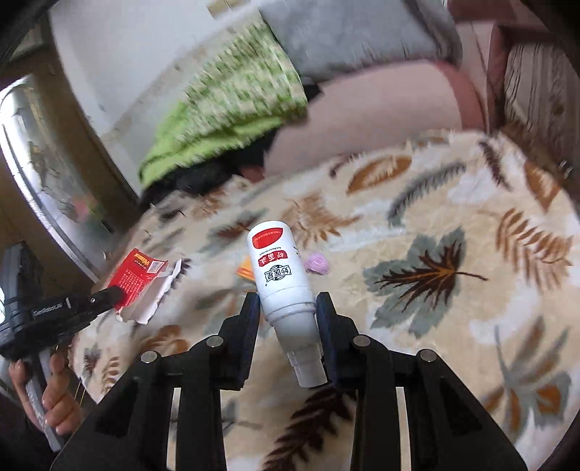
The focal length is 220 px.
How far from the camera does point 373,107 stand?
0.47 m

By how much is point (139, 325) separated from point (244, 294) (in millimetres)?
256

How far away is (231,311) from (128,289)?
0.520 feet

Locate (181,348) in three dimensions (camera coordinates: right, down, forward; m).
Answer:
(-0.162, 0.163, 0.281)

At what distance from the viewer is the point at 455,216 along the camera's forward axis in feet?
0.84

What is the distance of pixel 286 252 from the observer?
121 mm

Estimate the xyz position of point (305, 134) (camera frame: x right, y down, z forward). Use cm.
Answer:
(4.5, -28.9, 55.4)

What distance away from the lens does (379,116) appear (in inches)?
18.80

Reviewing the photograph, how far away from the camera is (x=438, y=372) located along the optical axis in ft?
0.18

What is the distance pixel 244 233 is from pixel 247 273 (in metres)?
0.14

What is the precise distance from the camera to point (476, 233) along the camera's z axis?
0.22 meters

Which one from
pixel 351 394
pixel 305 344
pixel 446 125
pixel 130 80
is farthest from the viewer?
pixel 130 80

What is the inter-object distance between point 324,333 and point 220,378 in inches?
1.89

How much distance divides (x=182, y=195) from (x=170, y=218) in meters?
0.09

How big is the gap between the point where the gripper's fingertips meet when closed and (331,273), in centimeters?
17.1

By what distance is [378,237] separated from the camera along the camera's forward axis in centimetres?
30.1

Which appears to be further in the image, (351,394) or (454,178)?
(454,178)

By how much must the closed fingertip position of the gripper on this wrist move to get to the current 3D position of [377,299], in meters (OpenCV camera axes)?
(0.100, 0.030, 0.105)

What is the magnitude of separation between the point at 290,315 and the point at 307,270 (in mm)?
206

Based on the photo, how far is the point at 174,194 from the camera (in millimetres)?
679

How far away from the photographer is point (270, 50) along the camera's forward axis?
0.47 m

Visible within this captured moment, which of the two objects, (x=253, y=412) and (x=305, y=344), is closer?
(x=305, y=344)

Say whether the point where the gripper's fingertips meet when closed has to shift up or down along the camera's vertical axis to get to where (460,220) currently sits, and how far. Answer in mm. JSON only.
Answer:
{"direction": "up", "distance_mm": 66}

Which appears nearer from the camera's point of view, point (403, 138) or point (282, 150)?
point (403, 138)

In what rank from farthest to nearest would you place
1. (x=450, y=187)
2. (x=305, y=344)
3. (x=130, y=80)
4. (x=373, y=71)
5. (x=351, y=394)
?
1. (x=130, y=80)
2. (x=373, y=71)
3. (x=450, y=187)
4. (x=351, y=394)
5. (x=305, y=344)

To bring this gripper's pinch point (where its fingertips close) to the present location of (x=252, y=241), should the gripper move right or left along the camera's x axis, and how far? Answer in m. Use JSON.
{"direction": "left", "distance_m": 0.022}

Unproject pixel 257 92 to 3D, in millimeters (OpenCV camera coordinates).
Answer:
(-85, -405, 507)
